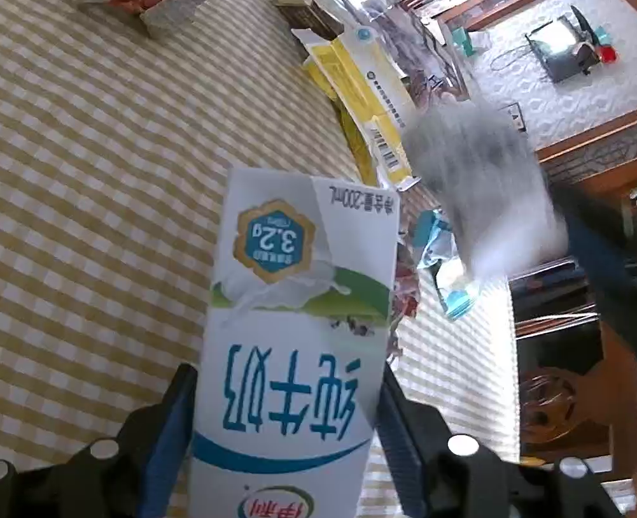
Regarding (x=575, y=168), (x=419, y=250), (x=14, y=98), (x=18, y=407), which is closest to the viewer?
(x=18, y=407)

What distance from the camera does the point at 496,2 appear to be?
3.19m

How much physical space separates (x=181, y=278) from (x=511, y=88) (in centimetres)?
350.6

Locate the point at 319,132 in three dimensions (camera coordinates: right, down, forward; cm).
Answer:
(0.2, -8.1, 24.4)

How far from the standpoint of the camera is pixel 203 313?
0.485 feet

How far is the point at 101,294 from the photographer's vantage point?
119 millimetres

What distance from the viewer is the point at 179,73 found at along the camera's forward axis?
17.3 centimetres

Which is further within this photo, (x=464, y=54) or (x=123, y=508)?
(x=464, y=54)

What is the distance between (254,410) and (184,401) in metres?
0.02

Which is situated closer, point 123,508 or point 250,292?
point 123,508

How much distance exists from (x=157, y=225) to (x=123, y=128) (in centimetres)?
4.5

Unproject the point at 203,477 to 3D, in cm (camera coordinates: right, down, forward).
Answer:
(-3.2, 6.1, 9.5)

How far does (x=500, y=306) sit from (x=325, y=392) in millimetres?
389

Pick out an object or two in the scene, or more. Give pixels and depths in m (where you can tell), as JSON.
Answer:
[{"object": "yellow box", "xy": [359, 89], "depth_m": 0.248}, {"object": "cup", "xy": [479, 192]}]

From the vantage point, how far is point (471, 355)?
326mm

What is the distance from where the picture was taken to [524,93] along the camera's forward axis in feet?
8.96

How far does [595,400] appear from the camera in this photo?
0.65m

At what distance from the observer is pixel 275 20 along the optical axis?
255 mm
